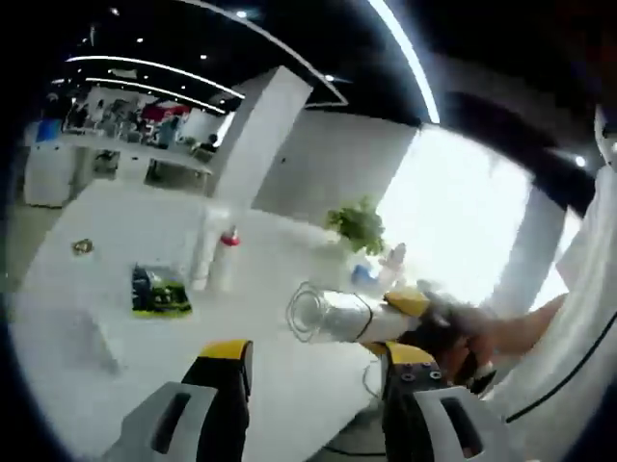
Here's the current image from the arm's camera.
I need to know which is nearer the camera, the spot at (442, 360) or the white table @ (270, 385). Measured from the camera, the closer of the spot at (442, 360) and the white table @ (270, 385) is the spot at (442, 360).
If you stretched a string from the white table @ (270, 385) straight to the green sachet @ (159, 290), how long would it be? From the white table @ (270, 385) to the green sachet @ (159, 290) it is 271 mm.
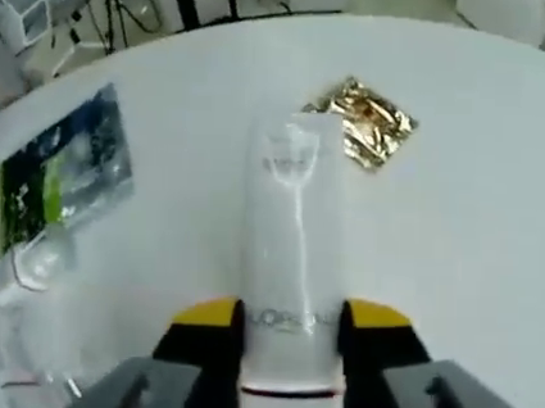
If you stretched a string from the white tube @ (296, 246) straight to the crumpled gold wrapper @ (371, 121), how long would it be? From the white tube @ (296, 246) to the crumpled gold wrapper @ (371, 121) it is 105 mm.
